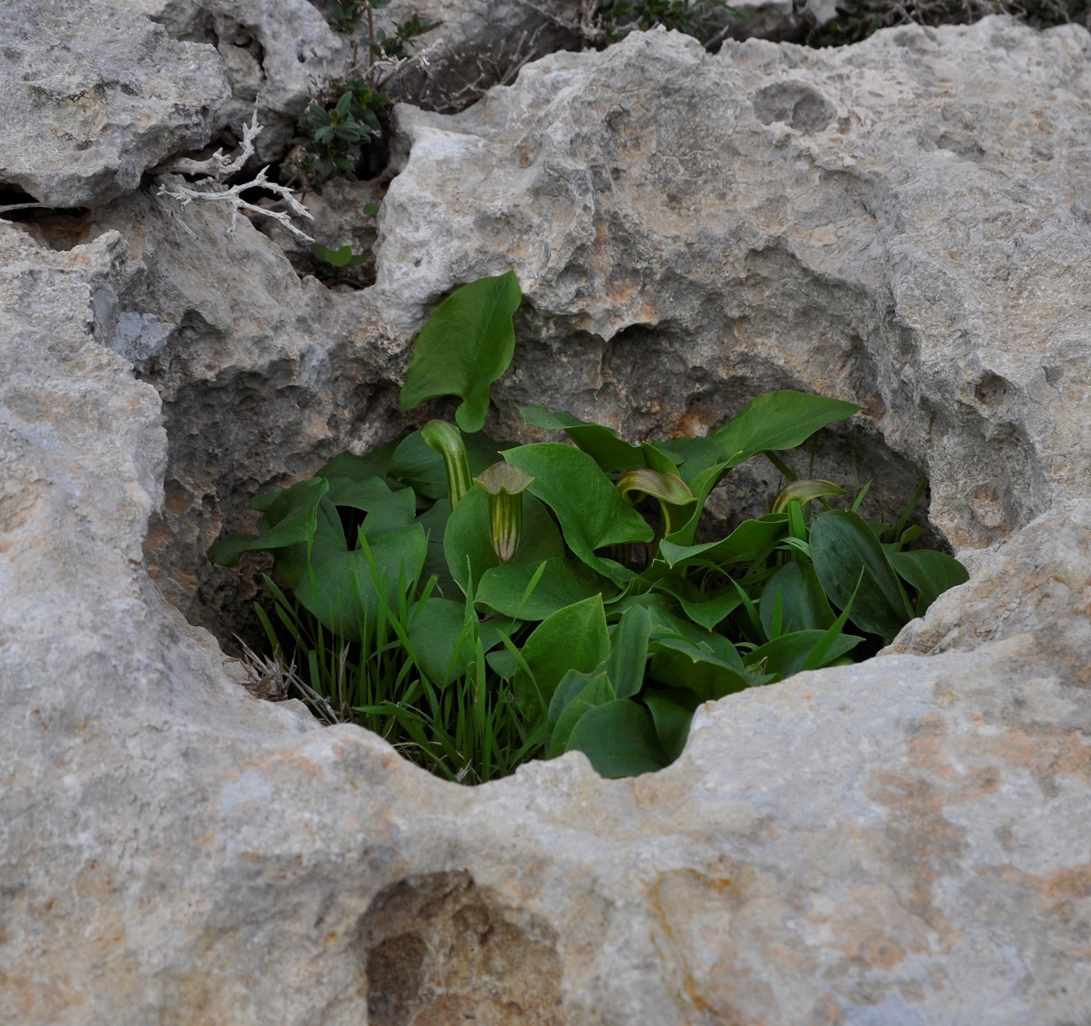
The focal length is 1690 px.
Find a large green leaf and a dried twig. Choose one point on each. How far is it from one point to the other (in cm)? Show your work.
Large green leaf: at (465, 349), depth: about 77.3 cm
Dried twig: at (231, 192), depth: about 73.1 cm
Difference across the image: about 11.8 cm
Depth difference = 77.3 - 73.1 = 4.2 cm
Straight-line distance = sqrt(difference across the image^2 + depth difference^2) = sqrt(11.8^2 + 4.2^2) = 12.5 cm
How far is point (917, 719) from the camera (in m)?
0.55
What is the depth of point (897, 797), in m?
0.53
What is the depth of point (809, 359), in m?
0.80
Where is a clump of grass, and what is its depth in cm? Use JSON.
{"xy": [399, 686], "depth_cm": 71.5}
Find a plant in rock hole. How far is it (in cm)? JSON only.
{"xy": [564, 573], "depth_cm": 71.9}
